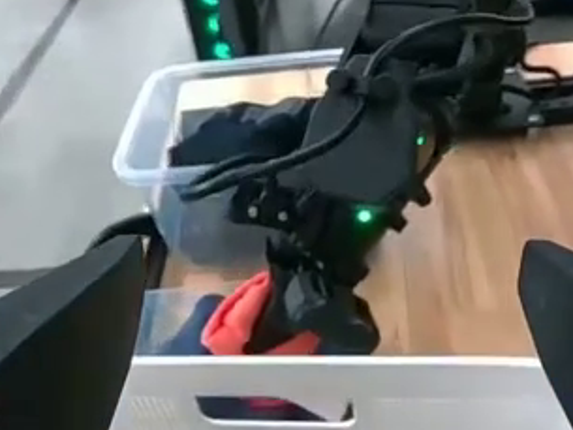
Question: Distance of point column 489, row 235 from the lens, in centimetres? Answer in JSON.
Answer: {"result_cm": 62.1}

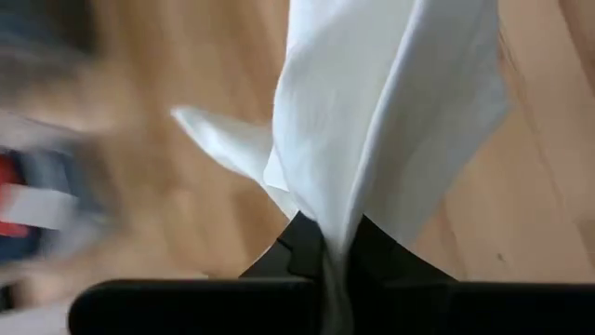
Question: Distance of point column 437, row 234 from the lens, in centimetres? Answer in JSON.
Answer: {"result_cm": 24.8}

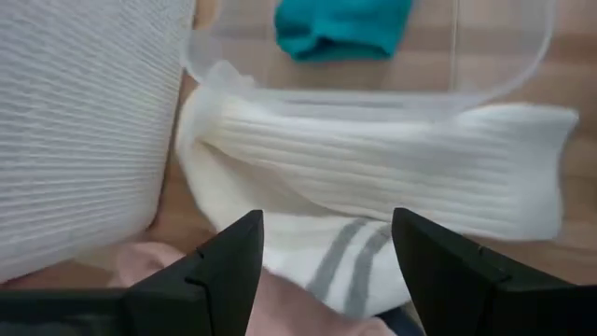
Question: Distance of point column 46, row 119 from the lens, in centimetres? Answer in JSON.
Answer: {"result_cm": 12.2}

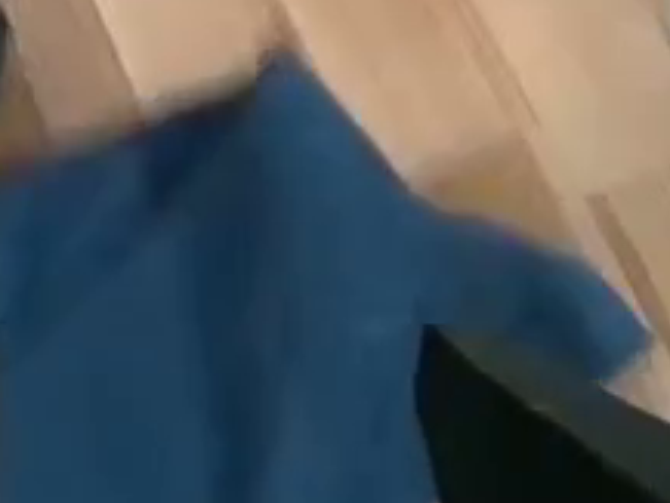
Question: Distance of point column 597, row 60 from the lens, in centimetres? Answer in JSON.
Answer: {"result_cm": 25.9}

